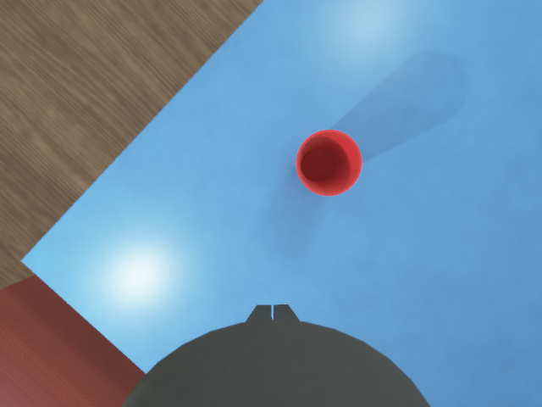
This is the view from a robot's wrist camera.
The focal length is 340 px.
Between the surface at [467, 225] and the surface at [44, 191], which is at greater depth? The surface at [44, 191]
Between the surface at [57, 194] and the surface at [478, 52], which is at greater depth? The surface at [57, 194]
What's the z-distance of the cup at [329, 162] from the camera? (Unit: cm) 50.2 cm
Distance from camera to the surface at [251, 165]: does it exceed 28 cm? Yes
